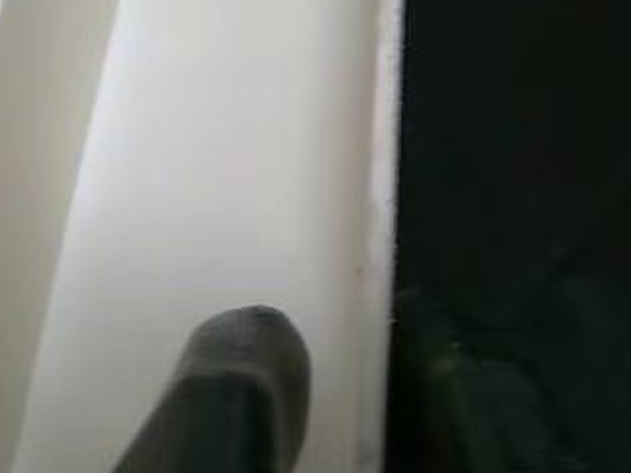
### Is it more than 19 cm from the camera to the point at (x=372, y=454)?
no

